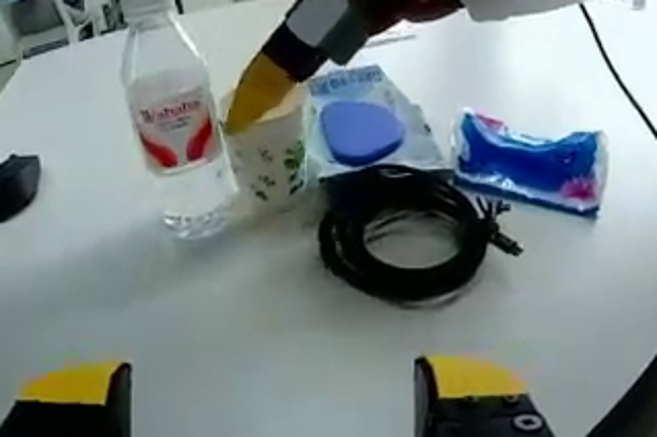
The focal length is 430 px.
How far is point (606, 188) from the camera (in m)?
0.289
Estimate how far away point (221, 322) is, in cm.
24.2
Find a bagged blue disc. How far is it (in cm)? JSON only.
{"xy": [363, 124], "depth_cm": 40.5}
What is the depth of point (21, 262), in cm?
30.5
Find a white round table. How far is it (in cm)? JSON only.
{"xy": [219, 363], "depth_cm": 21.8}
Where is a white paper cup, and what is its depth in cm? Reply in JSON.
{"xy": [266, 153], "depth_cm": 29.0}
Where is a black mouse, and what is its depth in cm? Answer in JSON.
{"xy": [11, 186], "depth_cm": 36.3}
